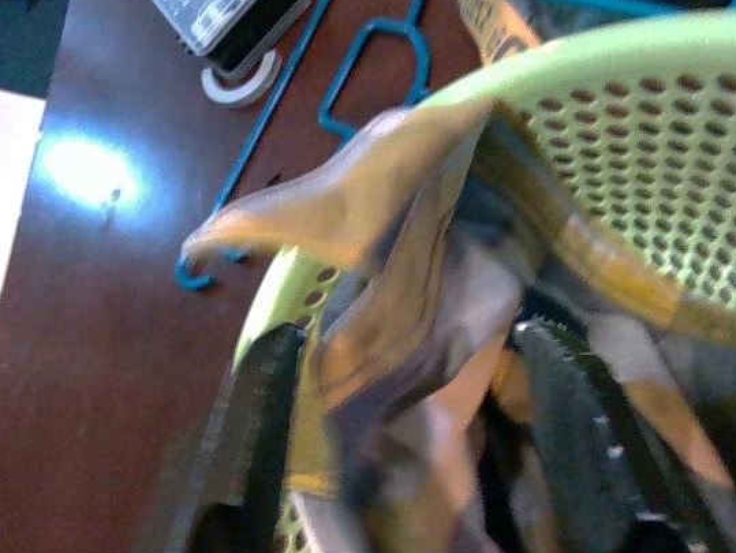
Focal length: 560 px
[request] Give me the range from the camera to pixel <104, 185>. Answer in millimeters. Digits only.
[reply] 416
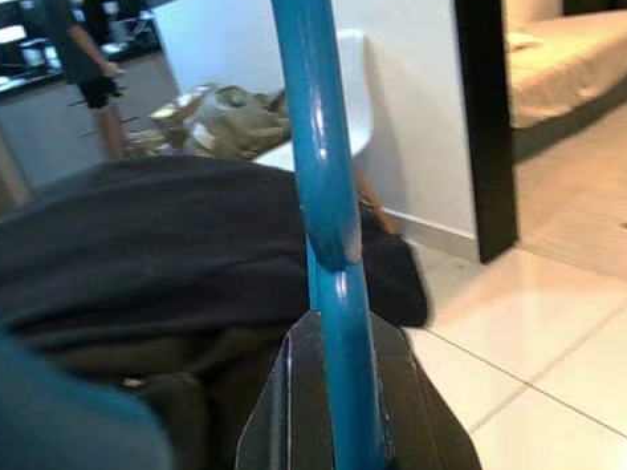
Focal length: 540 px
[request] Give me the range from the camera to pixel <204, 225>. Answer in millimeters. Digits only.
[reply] 317
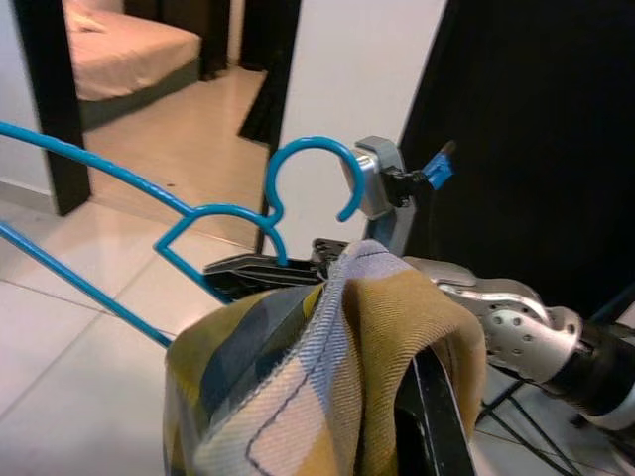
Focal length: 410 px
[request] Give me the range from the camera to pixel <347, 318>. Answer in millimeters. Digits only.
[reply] 77
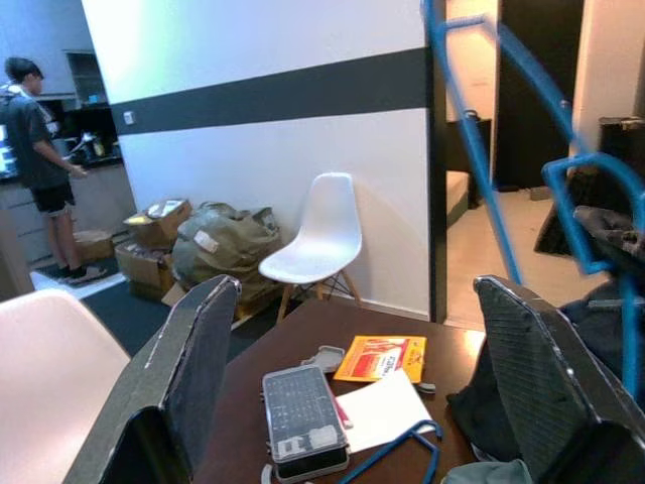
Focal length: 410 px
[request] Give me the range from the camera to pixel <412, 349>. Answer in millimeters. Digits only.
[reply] 643
